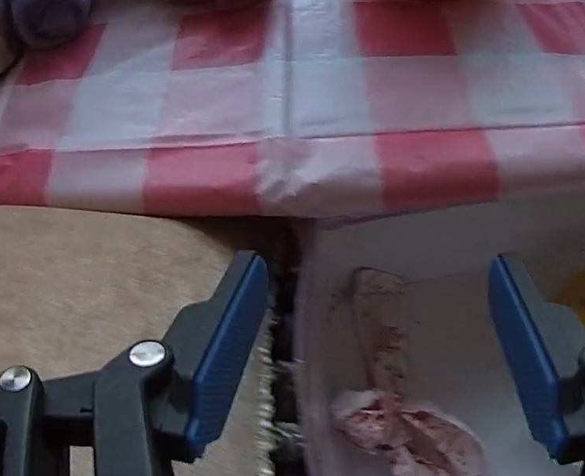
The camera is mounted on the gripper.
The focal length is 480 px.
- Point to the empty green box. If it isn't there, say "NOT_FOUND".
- NOT_FOUND
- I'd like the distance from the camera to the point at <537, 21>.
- That's 258mm.
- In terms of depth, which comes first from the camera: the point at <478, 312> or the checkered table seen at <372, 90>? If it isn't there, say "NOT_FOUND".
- The checkered table seen at <372, 90> is nearer.
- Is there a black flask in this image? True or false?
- false
